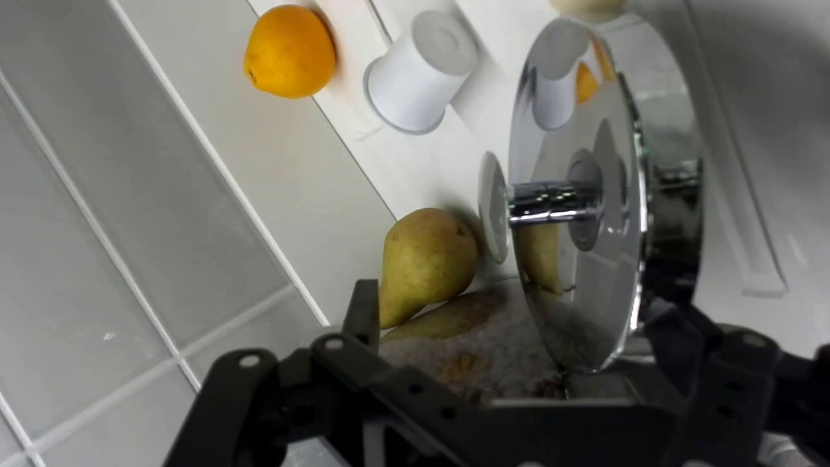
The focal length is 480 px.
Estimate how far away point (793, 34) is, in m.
0.136
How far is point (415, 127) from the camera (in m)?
0.261
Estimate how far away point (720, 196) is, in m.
0.178
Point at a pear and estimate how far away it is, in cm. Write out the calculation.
Position in the image: (430, 250)
Opposite edges: (382, 265), (474, 275)
Apparent span = √((474 - 382)² + (275 - 265)²) = 93 px
Actual span ≈ 6.5 cm
Distance from the camera = focal length × actual span / apparent span = 480 × 6.5 / 93 = 33.5 cm
